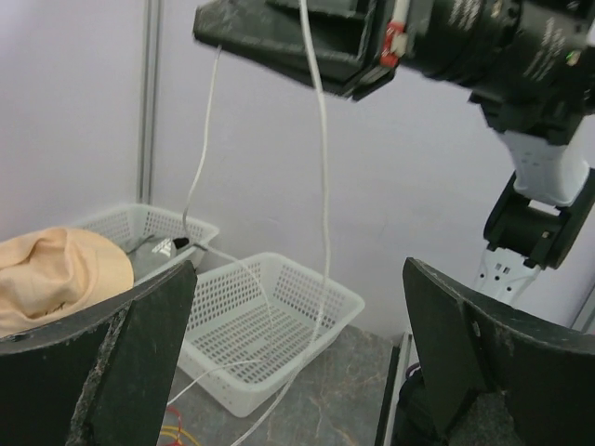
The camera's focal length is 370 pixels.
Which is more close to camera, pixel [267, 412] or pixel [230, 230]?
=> Pixel [267, 412]
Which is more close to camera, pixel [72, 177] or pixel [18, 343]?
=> Pixel [18, 343]
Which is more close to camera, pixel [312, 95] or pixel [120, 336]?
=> Pixel [120, 336]
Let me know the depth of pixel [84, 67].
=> 71.1 centimetres
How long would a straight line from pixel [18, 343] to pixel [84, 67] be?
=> 81.5 centimetres
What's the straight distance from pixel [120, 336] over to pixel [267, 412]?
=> 52.4 centimetres
